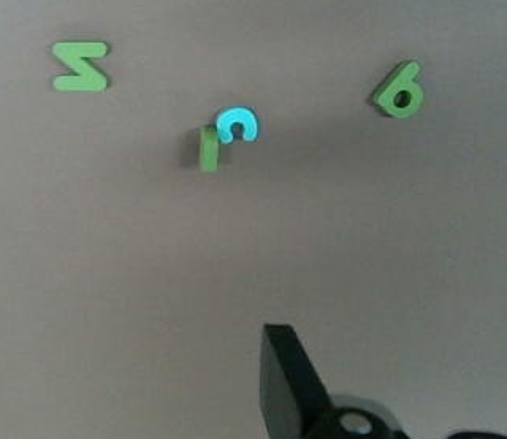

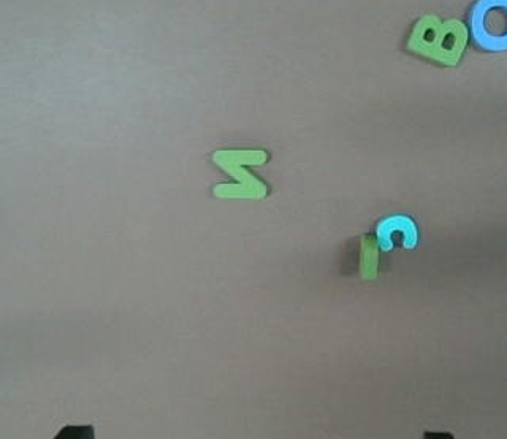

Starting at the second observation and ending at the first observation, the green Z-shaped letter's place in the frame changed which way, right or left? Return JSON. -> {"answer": "left"}
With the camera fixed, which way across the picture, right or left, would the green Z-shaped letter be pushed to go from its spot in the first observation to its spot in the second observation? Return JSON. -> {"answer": "right"}
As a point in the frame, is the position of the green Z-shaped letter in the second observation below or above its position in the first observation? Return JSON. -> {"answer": "below"}
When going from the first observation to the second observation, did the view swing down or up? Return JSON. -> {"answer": "up"}
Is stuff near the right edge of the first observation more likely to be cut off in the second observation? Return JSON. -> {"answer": "yes"}
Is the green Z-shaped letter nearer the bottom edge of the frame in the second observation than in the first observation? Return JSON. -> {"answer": "yes"}
